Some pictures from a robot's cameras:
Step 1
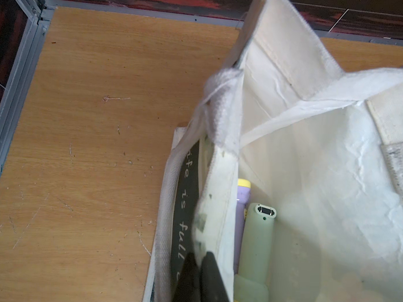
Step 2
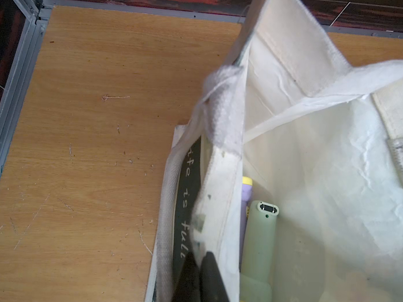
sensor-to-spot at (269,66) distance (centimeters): 11.5
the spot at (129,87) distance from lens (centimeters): 36.6
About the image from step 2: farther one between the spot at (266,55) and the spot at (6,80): spot at (6,80)
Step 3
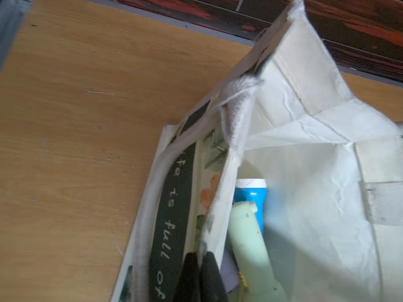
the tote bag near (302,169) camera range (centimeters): 22.8
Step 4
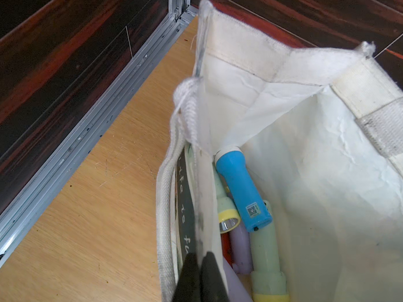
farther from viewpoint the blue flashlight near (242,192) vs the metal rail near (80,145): metal rail
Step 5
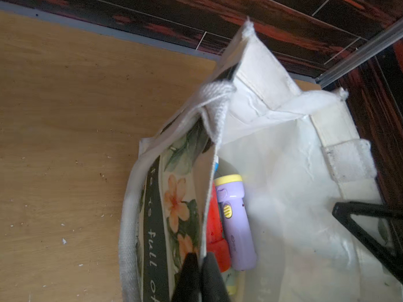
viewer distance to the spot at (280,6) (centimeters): 43.2
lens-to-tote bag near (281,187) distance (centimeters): 24.2
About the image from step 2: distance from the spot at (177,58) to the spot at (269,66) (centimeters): 32.4
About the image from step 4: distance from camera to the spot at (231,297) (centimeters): 22.6
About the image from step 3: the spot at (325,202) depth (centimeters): 21.6
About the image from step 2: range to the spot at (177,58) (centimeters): 39.7
